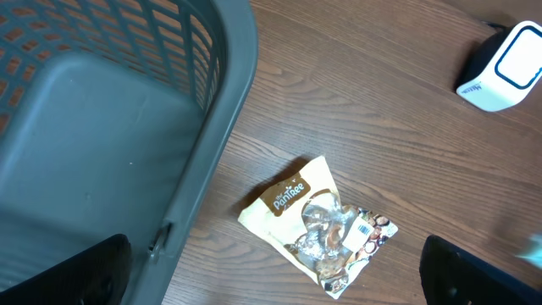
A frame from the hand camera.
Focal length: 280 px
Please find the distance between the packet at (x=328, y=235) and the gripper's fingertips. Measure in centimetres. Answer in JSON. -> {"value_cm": 34.4}
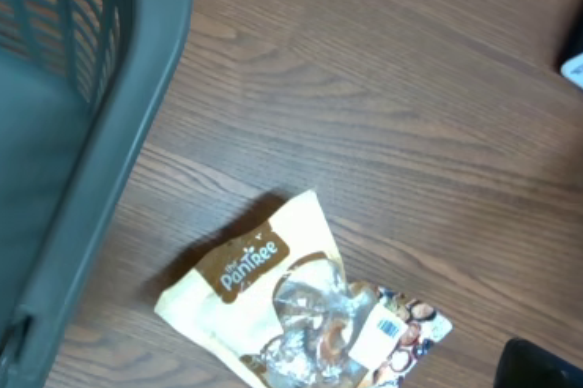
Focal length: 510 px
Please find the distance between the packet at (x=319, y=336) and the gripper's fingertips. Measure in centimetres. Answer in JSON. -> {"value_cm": 34.2}
